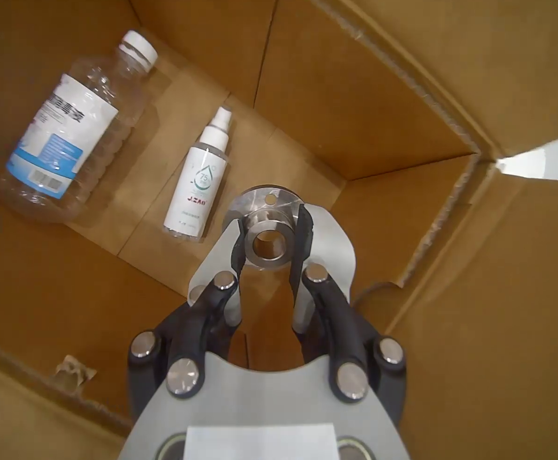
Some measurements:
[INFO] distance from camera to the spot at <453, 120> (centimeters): 12.1
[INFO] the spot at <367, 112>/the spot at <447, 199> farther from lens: spot at <367, 112>
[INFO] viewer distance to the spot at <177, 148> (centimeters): 23.4
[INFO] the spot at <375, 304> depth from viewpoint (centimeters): 14.1
